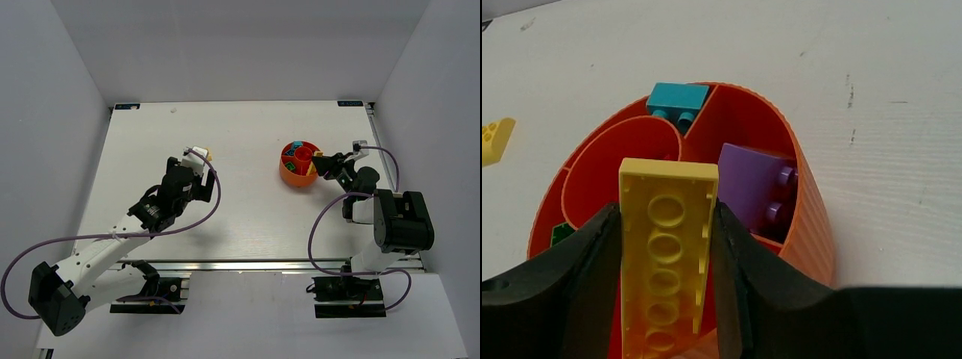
Query: What's the extra depth of pixel 736,128 beyond the purple lego at 752,184?
A. 5.8 centimeters B. 3.1 centimeters
Result: A
Query: What depth does the camera see the long yellow lego at 664,255 at?
A. 76.8 centimeters B. 14.3 centimeters C. 25.0 centimeters D. 43.9 centimeters
Result: B
Query: How far is the teal lego at 676,101 from me, looking through this camera?
A. 21.9 centimeters B. 44.8 centimeters
Result: A
Query: Let me know the depth of pixel 916,269.
A. 12.2 centimeters B. 22.3 centimeters
Result: B
Query: Are the camera and pixel 751,214 separated by more than 10 centimeters?
A. Yes B. No
Result: A
Query: What is the range offset of pixel 492,262 behind pixel 761,144?
A. 1.6 centimeters B. 3.3 centimeters C. 13.8 centimeters D. 6.8 centimeters
Result: C
Query: Please compare pixel 864,33 and pixel 602,193 and say which is nearer to the camera.
A. pixel 602,193 B. pixel 864,33
Result: A
